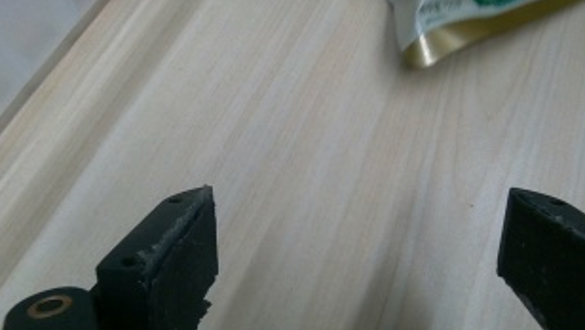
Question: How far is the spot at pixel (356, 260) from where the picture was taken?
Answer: The spot at pixel (356, 260) sits about 12.7 cm away.

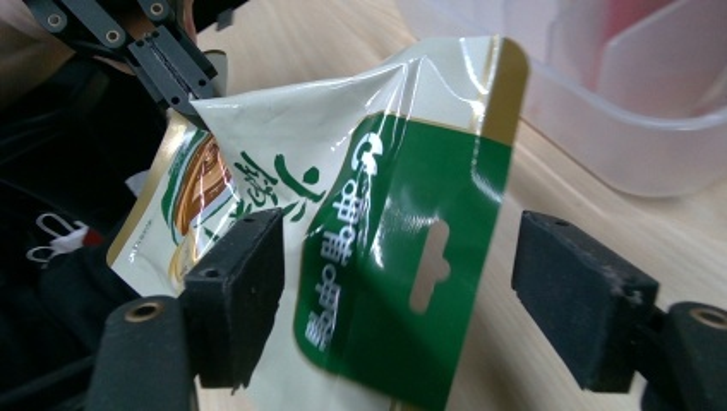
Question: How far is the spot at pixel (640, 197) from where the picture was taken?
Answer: The spot at pixel (640, 197) sits about 14.8 cm away.

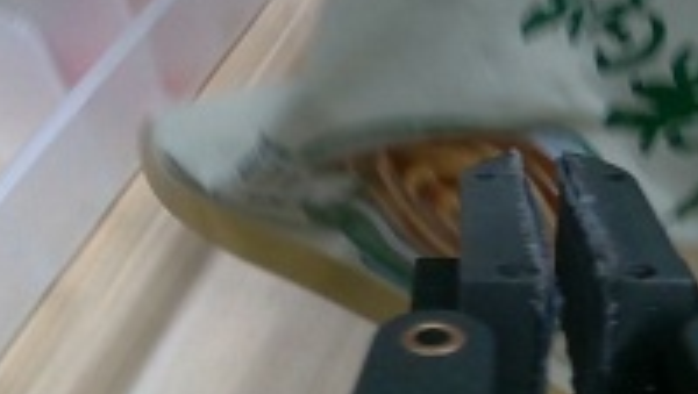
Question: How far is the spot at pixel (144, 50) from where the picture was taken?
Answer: The spot at pixel (144, 50) sits about 18.3 cm away.

